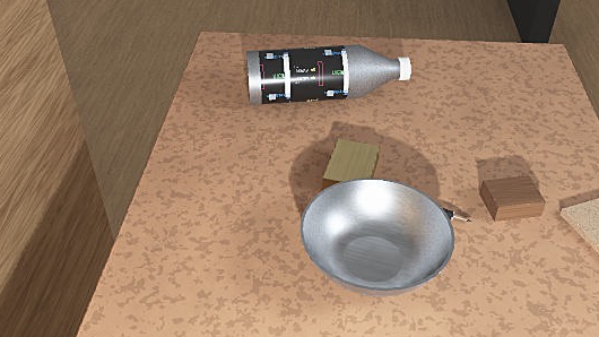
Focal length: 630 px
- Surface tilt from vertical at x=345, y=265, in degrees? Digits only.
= 86
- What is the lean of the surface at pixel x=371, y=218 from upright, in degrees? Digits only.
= 50
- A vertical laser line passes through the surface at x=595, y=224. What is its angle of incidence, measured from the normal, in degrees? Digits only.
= 0
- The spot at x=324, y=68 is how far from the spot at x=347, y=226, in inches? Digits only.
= 9.0
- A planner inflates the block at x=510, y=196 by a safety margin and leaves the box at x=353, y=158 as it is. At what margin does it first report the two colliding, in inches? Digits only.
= 4.6
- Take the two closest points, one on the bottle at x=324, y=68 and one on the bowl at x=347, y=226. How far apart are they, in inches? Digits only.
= 7.2
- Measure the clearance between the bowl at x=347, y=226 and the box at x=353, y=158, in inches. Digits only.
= 0.9
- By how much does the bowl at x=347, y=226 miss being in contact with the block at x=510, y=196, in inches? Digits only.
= 2.9
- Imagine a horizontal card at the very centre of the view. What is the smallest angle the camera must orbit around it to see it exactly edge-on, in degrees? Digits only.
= 41
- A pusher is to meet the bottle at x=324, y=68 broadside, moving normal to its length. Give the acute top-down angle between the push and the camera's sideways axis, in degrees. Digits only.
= 84
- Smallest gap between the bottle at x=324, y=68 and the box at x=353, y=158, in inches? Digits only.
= 3.3
